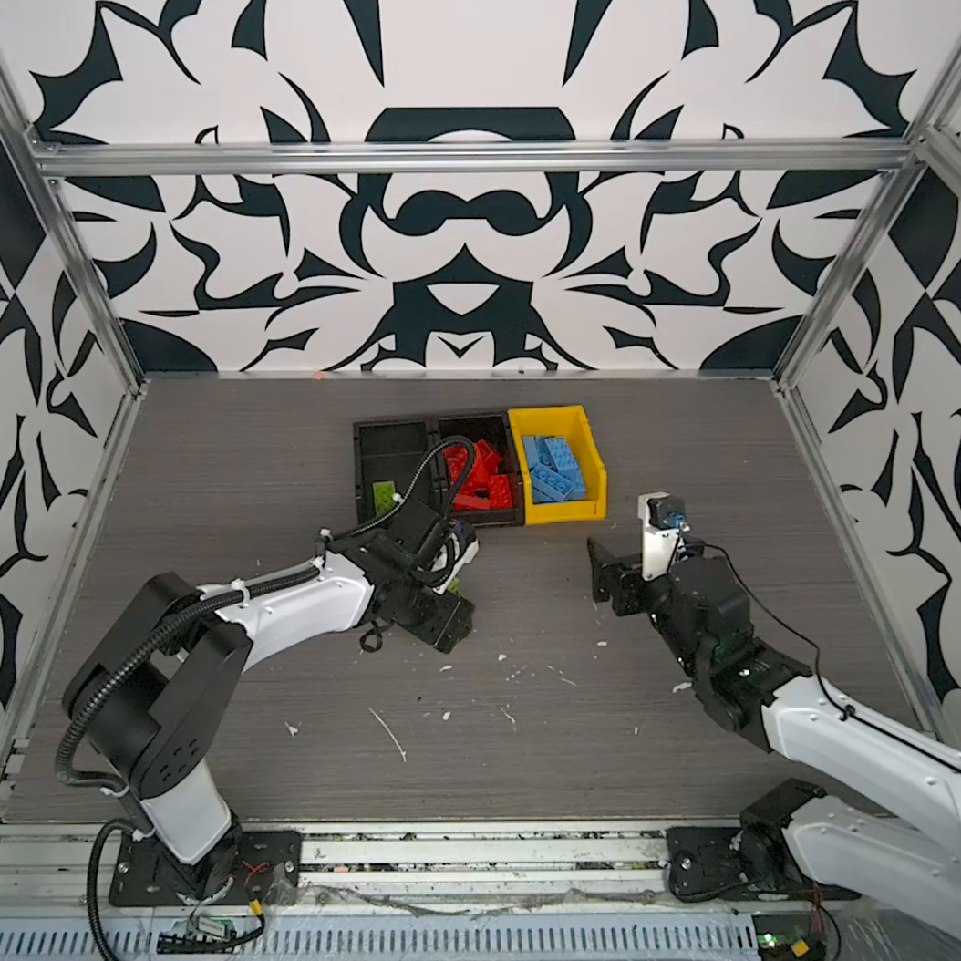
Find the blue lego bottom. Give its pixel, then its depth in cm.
(557, 477), 104.7 cm
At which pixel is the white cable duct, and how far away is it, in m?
(608, 938), 0.717 m
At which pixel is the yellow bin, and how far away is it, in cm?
(565, 475), 106.0 cm
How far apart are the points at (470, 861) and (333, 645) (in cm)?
30.4
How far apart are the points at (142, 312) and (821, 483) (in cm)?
118.1
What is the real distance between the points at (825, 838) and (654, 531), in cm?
30.6
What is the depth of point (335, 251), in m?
1.095
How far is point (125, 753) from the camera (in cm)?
45.2
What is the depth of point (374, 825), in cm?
78.3
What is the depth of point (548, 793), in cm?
81.3
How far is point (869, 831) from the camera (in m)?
0.588
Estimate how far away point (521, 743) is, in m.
0.848
